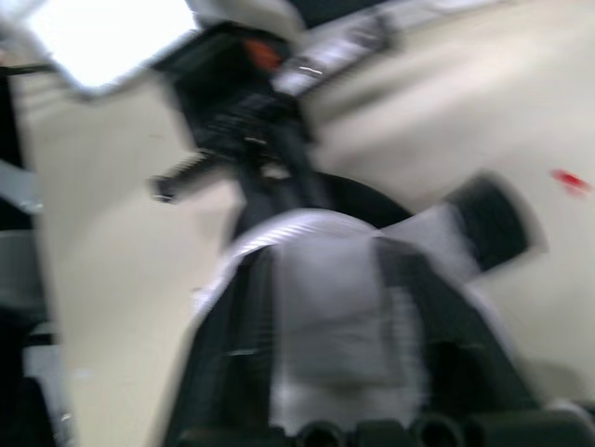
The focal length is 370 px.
For the log: distance between the surface at (217, 376) and the surface at (381, 149) (centimetres)? Roughly is fine. Number only.
17
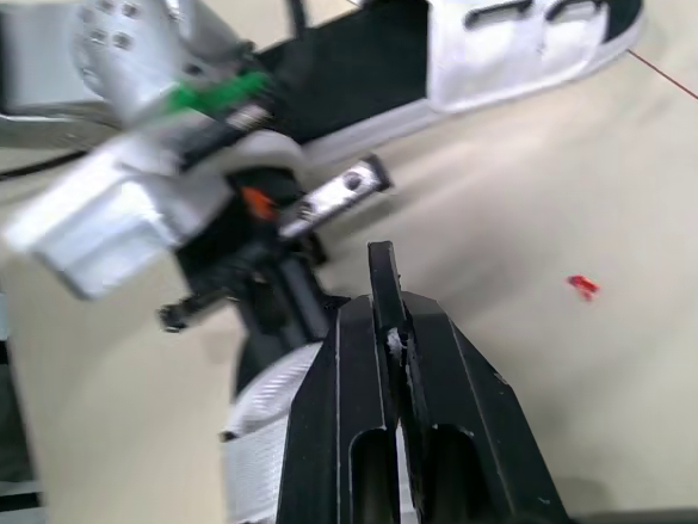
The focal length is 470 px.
For the log: distance between the surface at (450, 170) and the surface at (288, 265) (centimetres)? Roughly is fine. Number only.
13
